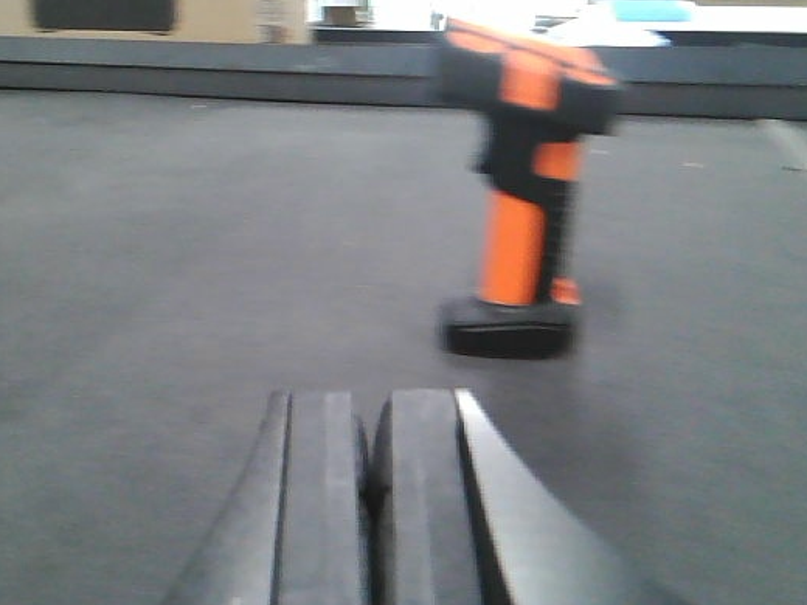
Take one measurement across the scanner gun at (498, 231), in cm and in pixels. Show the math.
Physical size ≈ 18.1 cm
Endpoints: (475, 355), (535, 37)
Size in the image = √((535 − 475)² + (355 − 37)²) = 324 px
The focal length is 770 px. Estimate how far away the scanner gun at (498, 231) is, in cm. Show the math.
Distance from the camera = focal length × physical size / size in the image = 770 × 18.1 / 324 = 43.0 cm
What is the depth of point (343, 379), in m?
0.428
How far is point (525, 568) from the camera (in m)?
0.077
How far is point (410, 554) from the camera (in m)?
0.084
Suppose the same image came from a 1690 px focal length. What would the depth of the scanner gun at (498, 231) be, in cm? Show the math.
Distance from the camera = focal length × physical size / size in the image = 1690 × 18.1 / 324 = 94.4 cm
